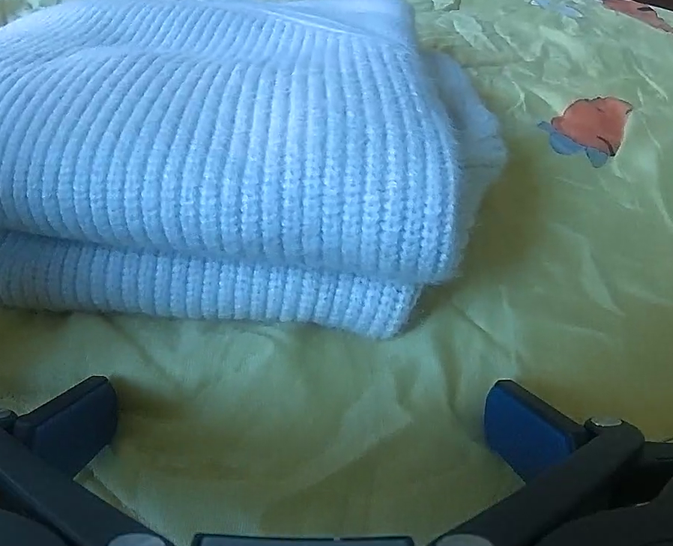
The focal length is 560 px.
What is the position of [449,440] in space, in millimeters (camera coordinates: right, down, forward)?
(29, 43, 137)

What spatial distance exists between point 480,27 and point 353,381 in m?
0.370

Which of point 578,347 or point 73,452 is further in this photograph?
point 578,347

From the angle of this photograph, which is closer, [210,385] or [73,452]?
[73,452]

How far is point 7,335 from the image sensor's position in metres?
0.150

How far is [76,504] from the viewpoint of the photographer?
62 millimetres

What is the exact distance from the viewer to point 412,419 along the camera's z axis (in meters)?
0.141

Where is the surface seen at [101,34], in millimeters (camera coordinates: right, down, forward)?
(-94, -96, 196)

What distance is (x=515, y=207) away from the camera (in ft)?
0.703

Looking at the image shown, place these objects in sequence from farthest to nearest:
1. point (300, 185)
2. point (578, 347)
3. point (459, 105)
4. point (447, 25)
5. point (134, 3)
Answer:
point (447, 25), point (134, 3), point (459, 105), point (578, 347), point (300, 185)

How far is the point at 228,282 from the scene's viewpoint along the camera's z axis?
0.488 ft

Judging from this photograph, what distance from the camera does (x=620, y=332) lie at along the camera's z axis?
16.6 cm

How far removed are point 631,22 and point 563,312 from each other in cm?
51.4

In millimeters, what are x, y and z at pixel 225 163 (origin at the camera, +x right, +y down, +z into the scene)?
(-26, -26, 128)

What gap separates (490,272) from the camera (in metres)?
0.184

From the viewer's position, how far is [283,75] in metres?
0.152

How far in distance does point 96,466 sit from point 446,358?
9.9 centimetres

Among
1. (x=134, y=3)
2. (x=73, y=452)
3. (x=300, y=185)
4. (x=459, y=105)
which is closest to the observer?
(x=73, y=452)

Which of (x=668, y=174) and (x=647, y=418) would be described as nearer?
(x=647, y=418)

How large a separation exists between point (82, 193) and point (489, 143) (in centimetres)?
13.0

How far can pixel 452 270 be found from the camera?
134mm

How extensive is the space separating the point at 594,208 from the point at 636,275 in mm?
42

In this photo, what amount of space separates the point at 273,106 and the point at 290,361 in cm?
6.8
